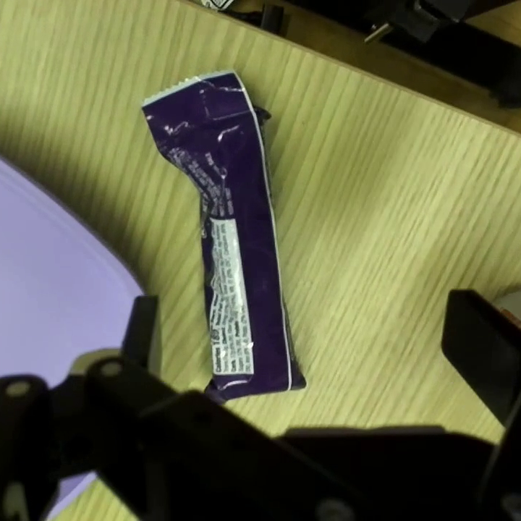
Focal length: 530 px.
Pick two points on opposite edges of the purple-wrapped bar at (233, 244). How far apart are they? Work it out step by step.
True size ≈ 13.8 cm
Endpoints: (196, 78), (267, 392)
Size in pixels = √((267 - 196)² + (392 - 78)²) = 322 px
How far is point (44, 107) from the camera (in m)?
0.227
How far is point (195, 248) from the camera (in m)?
0.241
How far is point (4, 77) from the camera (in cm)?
22.5
